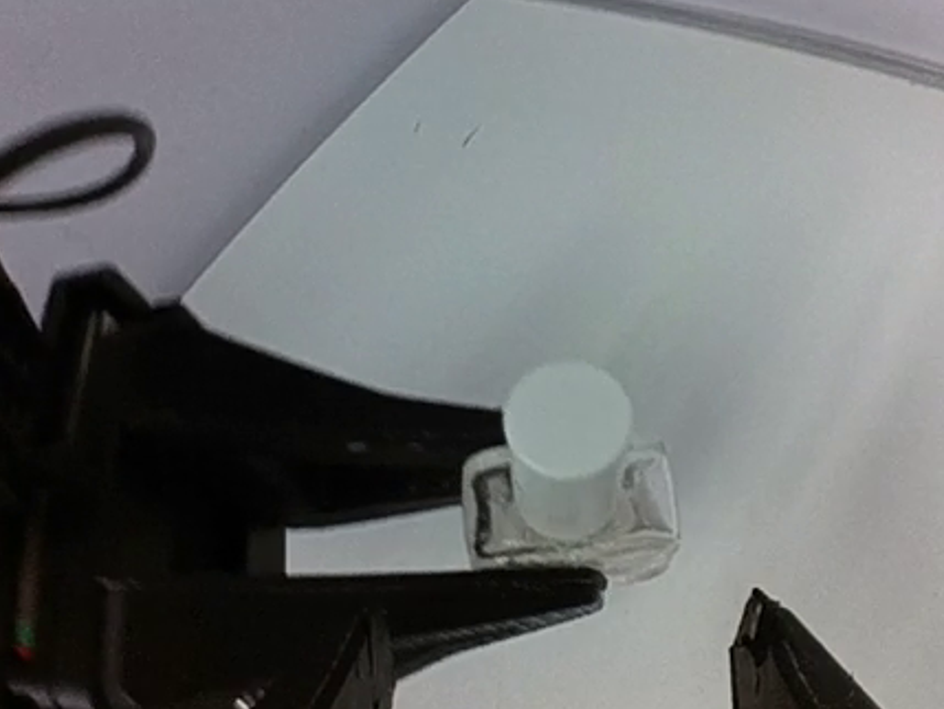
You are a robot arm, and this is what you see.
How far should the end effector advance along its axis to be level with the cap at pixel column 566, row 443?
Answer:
0.015 m.
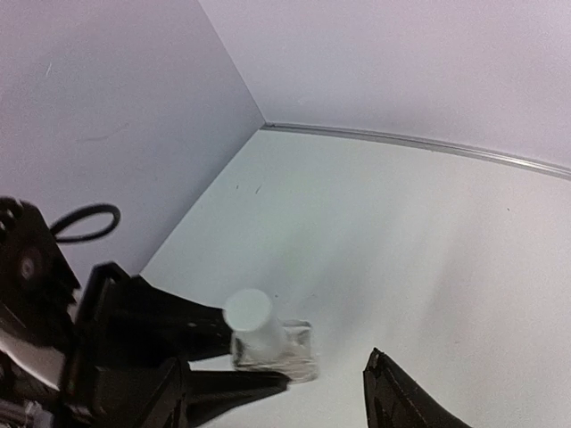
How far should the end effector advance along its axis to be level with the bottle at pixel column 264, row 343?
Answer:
0.010 m.
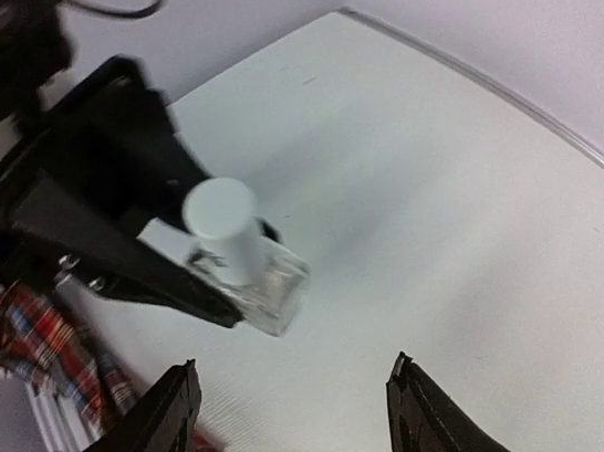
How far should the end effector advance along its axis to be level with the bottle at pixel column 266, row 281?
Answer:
0.029 m.
